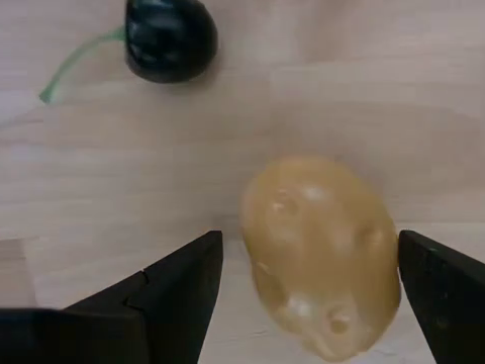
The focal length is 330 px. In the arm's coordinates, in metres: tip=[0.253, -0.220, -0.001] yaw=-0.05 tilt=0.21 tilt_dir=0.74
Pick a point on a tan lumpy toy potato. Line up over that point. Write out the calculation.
Tan lumpy toy potato: at (320, 254)
Spot straight below the gripper: (302, 242)
Offset right in the image ≈ -0.002 m
Offset up in the image ≈ 0.008 m, after correcting for the viewing angle (in raw pixels, the point is below the landing spot)
Image right, in the arm's axes = (cos(yaw), sin(yaw)) = (cos(-0.05), sin(-0.05)) = (0.999, -0.050)
Image up, in the arm's axes = (-sin(yaw), cos(yaw)) = (0.050, 0.999)
Move = offset right * image right + offset up * image up = -0.002 * (0.999, -0.050) + 0.008 * (0.050, 0.999) = (-0.002, 0.008) m
New position = tip + move = (0.253, -0.220) + (-0.002, 0.008) = (0.251, -0.212) m
Distance to move = sqrt((-0.002)^2 + 0.008^2) = 0.008 m
Already lined up (within 0.02 m)? 0.008 < 0.02, so yes
